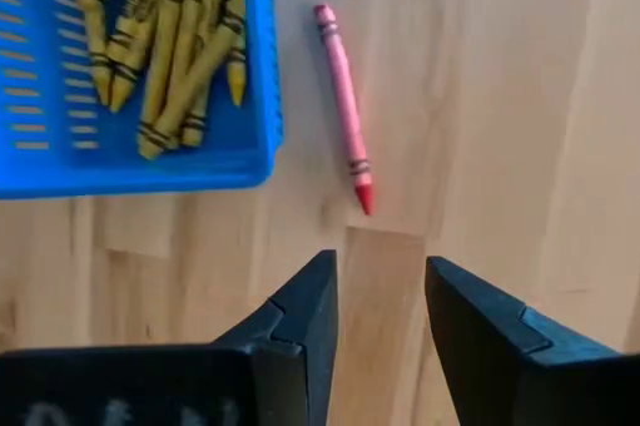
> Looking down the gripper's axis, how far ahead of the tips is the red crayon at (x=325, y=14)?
0.099 metres
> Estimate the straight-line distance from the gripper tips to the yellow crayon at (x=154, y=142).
0.133 metres
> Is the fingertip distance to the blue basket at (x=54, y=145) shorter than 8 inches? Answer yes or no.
Yes
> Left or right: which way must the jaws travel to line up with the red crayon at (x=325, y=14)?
Left
